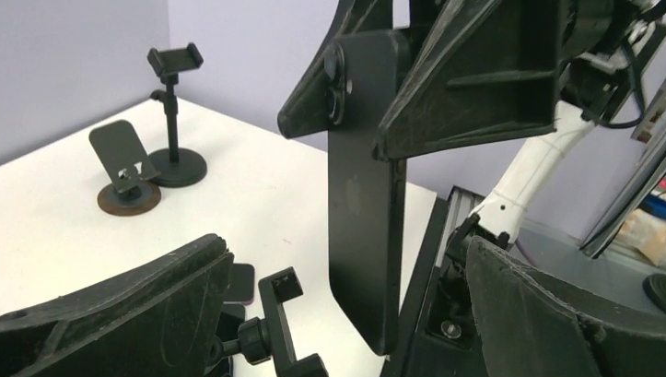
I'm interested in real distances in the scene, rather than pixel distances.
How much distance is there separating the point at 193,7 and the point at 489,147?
0.709 meters

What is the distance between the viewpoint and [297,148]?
0.900 m

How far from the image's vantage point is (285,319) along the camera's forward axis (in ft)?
0.800

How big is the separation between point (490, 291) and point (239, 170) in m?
0.725

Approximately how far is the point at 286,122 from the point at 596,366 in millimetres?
170

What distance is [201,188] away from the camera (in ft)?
2.409

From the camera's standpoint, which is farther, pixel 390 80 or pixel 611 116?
pixel 611 116

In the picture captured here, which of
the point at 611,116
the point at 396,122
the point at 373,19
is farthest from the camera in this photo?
the point at 611,116

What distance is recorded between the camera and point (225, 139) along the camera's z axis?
0.875 meters

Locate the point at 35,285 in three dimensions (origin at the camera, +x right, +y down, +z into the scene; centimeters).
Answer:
(-37.9, 12.4, 52.7)

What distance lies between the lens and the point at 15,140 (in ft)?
2.360

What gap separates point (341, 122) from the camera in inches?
7.80

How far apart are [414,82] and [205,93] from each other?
3.112 feet

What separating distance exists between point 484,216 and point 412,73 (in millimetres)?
424

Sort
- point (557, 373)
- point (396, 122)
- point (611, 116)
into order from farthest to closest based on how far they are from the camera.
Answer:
point (611, 116) > point (396, 122) > point (557, 373)

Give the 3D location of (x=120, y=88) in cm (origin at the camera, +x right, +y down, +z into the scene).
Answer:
(-45.5, -21.5, 88.6)

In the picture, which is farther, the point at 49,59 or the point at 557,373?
the point at 49,59

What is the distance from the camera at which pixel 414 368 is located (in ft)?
1.698

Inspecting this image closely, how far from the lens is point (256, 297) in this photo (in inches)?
22.43

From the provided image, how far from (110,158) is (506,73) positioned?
0.603 m

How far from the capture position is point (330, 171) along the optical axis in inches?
8.54

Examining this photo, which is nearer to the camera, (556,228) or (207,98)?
(556,228)

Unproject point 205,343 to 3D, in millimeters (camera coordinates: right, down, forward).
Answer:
(-40, 49, 128)
